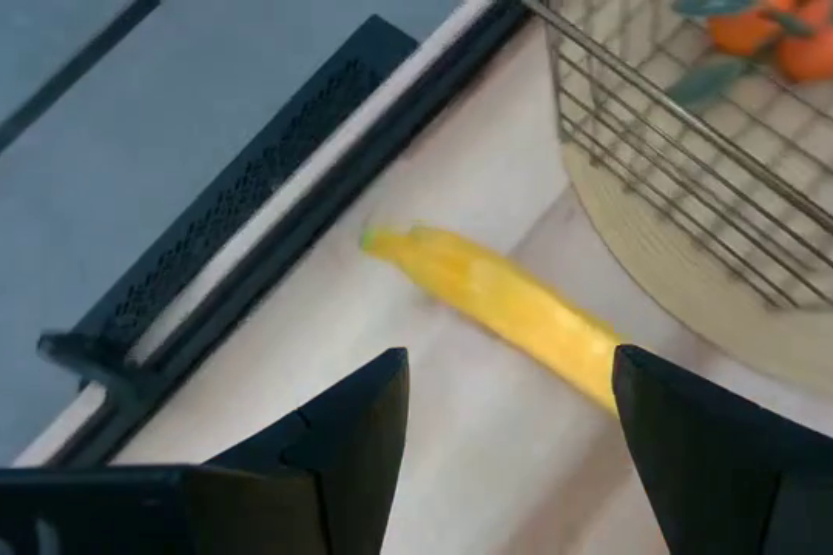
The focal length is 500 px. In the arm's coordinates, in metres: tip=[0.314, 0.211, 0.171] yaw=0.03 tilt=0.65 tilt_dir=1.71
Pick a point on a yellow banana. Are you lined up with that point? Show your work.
Yellow banana: at (451, 267)
Going straight down, the gripper lands at: (511, 408)
Error right in the picture ≈ -0.027 m
Error up in the picture ≈ 0.064 m
Picture right, in the arm's axes = (cos(yaw), sin(yaw)) = (cos(0.03), sin(0.03)) = (1.000, 0.030)
Picture up, in the arm's axes = (-sin(yaw), cos(yaw)) = (-0.030, 1.000)
Move = error right · picture right + error up · picture up = -0.027 · (1.000, 0.030) + 0.064 · (-0.030, 1.000) = (-0.029, 0.063) m
New position = tip + move = (0.314, 0.211) + (-0.029, 0.063) = (0.285, 0.274) m
Distance to move = √((-0.029)² + 0.063²) = 0.069 m
Lined up (within 0.02 m)? 0.069 ≥ 0.02, so no
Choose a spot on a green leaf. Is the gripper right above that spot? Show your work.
Green leaf: at (708, 79)
Going straight down, the gripper lands at: (511, 408)
Error right in the picture ≈ 0.130 m
Error up in the picture ≈ 0.199 m
Picture right, in the arm's axes = (cos(yaw), sin(yaw)) = (cos(0.03), sin(0.03)) = (1.000, 0.030)
Picture up, in the arm's axes = (-sin(yaw), cos(yaw)) = (-0.030, 1.000)
Move = error right · picture right + error up · picture up = 0.130 · (1.000, 0.030) + 0.199 · (-0.030, 1.000) = (0.124, 0.203) m
New position = tip + move = (0.314, 0.211) + (0.124, 0.203) = (0.438, 0.414) m
Distance to move = √(0.124² + 0.203²) = 0.238 m
Lined up (within 0.02 m)? 0.238 ≥ 0.02, so no
